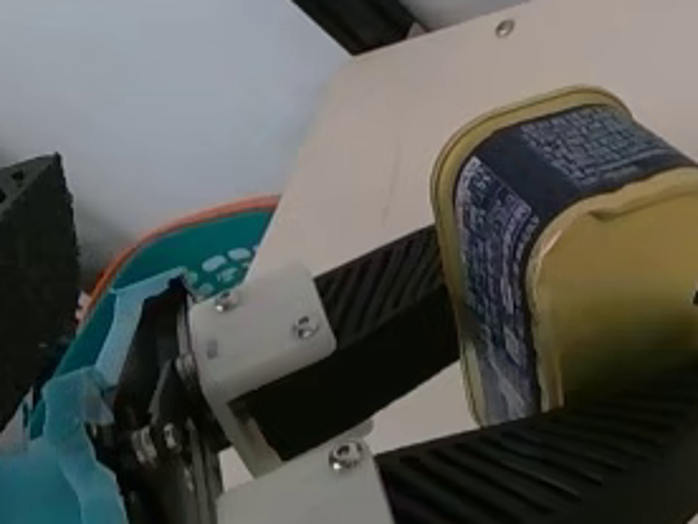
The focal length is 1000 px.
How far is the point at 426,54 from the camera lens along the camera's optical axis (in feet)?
2.202

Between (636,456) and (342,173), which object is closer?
(636,456)

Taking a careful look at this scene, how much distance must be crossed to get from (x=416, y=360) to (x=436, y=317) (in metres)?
0.012

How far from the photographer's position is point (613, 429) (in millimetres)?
196

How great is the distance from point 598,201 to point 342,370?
8.0 cm

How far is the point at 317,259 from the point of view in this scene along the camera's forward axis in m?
0.636

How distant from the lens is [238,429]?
9.53 inches

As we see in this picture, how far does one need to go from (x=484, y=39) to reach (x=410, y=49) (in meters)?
0.075

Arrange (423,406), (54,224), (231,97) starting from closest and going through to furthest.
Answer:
(54,224), (423,406), (231,97)

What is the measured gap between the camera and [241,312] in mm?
254

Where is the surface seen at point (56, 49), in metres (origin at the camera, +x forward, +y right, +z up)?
(0.987, -0.282, 0.207)

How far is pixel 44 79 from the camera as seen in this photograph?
1048 millimetres

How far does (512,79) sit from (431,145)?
6.4 centimetres

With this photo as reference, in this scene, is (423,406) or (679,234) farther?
(423,406)

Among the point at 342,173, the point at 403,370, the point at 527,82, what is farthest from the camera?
the point at 342,173

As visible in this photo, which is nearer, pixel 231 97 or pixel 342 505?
pixel 342 505

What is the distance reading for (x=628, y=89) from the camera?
1.656ft

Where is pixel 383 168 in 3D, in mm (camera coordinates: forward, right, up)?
(638, 23, 60)

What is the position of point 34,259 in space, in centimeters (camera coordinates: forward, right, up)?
(11.6, -3.5, 0.1)

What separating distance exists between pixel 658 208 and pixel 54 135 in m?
1.043

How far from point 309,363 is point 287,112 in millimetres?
712

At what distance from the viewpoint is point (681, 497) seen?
189 millimetres

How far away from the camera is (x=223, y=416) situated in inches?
9.46
